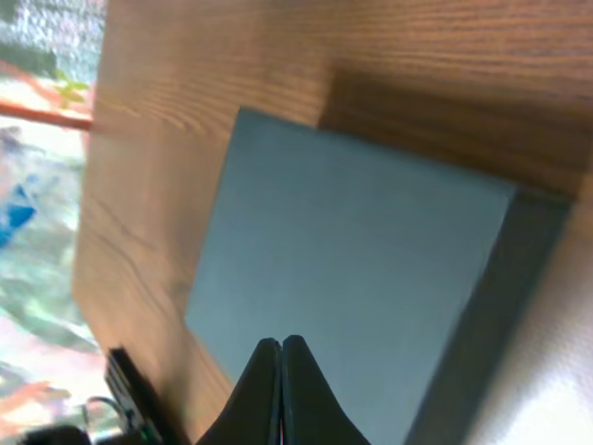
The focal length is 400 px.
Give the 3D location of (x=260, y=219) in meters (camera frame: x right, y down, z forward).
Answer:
(-0.024, -0.002, 0.265)

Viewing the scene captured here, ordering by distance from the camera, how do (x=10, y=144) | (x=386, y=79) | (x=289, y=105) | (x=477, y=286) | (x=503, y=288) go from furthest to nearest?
(x=10, y=144) → (x=289, y=105) → (x=386, y=79) → (x=503, y=288) → (x=477, y=286)

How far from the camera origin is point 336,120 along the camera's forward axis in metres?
0.33

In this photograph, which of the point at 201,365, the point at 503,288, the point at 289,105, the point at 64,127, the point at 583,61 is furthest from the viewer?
the point at 64,127

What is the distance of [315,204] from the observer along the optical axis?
22.9 cm

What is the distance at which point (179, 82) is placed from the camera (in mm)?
543

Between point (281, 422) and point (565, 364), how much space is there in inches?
8.24

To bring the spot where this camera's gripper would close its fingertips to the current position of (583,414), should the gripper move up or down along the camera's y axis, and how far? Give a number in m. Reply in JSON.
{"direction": "down", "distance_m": 0.062}

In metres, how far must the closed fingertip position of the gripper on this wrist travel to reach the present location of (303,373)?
0.02

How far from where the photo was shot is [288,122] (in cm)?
25.3

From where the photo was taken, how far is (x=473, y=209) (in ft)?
0.54

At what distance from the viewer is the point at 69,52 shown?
0.81 meters

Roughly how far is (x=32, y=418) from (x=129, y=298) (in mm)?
664

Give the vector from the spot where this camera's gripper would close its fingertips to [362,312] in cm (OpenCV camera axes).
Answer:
(3.8, 1.0, 10.6)

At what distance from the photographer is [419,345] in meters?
0.18

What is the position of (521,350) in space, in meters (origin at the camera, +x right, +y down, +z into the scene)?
(0.125, 0.071, 0.228)

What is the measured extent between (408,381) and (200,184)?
37.1 centimetres

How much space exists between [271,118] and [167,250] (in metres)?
0.35

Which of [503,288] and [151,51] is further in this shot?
[151,51]

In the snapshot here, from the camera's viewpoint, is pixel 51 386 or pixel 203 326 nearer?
pixel 203 326

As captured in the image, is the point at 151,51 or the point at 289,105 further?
the point at 151,51

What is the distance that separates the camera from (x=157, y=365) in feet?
1.85

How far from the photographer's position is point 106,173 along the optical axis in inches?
29.76

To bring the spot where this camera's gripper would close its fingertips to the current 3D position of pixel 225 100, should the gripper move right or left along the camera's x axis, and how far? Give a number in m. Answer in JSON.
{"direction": "left", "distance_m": 0.077}

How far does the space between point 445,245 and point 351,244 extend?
0.05 m

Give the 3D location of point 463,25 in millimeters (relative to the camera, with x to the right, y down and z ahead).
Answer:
(106, -125, 258)

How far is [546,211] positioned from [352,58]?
0.642 feet
